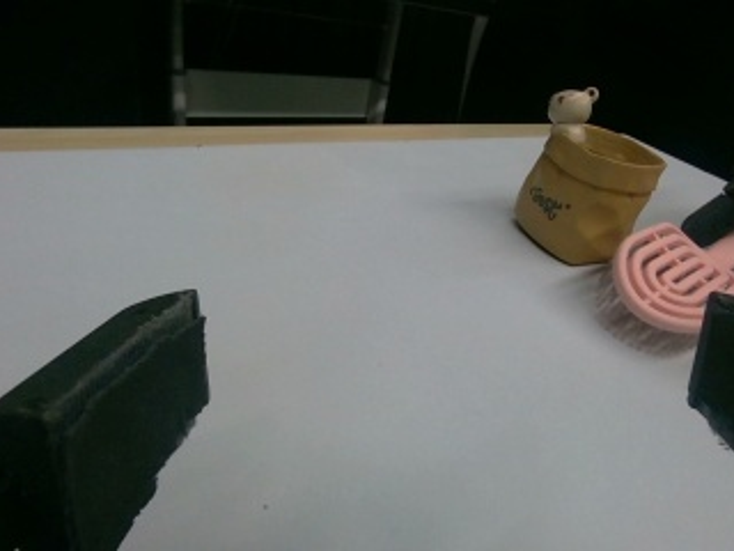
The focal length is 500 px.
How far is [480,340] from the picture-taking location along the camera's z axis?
0.250 m

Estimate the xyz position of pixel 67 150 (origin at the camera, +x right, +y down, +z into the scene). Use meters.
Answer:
(-0.202, -0.085, 0.349)

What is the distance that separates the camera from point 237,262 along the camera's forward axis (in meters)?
0.272

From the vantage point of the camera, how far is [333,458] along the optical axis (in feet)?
0.593

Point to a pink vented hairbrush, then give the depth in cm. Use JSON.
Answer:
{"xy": [670, 269], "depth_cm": 28.5}

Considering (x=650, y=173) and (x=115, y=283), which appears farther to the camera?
(x=650, y=173)

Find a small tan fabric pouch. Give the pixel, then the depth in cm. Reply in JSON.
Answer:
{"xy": [583, 196], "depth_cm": 30.7}

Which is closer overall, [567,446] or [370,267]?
[567,446]

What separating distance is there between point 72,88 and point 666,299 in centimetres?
134.8

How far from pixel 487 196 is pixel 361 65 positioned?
1.618 metres

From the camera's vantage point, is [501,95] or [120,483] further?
[501,95]

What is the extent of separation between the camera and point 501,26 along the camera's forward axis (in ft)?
5.361

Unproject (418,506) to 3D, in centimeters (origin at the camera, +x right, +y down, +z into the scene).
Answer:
(1.8, 8.0, 17.0)

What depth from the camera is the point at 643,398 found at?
0.766 ft

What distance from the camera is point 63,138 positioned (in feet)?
1.186

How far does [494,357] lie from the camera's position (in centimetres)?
24.1

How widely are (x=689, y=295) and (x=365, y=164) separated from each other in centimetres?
25.9

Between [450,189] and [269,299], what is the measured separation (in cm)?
21.5

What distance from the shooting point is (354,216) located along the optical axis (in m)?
0.338
